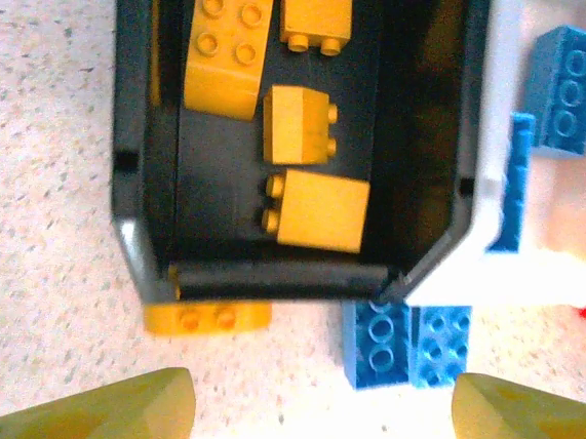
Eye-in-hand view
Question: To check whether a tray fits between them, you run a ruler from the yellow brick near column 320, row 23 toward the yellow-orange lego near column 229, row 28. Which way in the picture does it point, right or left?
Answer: left

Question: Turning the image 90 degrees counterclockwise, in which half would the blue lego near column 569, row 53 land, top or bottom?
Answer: top

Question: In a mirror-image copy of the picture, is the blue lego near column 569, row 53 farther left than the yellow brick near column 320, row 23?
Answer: yes

